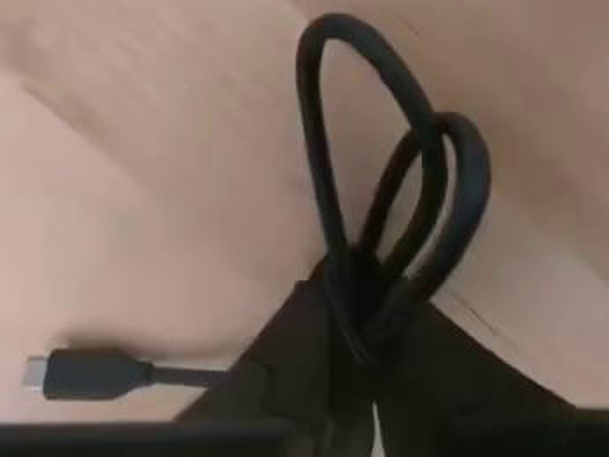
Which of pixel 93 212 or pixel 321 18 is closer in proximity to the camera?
pixel 321 18

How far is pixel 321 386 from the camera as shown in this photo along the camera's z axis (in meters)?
0.072

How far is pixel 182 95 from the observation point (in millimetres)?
92

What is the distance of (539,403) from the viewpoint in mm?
63

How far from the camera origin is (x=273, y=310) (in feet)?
0.356

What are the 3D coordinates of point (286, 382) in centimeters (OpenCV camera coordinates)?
(-0.2, 1.8, 6.7)

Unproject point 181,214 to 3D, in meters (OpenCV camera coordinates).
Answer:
(-0.022, -0.003, 0.103)

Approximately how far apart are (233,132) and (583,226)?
0.189ft

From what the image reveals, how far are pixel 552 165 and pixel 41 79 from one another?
85mm

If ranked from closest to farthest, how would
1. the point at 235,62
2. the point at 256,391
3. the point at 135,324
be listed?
1. the point at 256,391
2. the point at 235,62
3. the point at 135,324

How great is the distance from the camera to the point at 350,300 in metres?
0.099

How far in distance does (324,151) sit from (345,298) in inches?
1.01

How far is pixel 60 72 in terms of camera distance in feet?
0.309

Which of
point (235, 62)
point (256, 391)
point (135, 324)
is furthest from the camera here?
point (135, 324)

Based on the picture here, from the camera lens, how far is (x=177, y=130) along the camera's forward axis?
9.5 cm

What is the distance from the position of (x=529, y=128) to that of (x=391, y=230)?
0.092 ft

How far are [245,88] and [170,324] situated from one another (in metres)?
0.053

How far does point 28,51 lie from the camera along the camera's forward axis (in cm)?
9.3

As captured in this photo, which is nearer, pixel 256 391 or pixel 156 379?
pixel 256 391

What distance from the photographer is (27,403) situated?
0.446ft

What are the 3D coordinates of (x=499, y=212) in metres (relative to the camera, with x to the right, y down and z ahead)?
(0.031, -0.003, 0.091)

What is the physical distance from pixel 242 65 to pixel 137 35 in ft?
0.058

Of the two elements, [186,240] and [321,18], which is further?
[186,240]
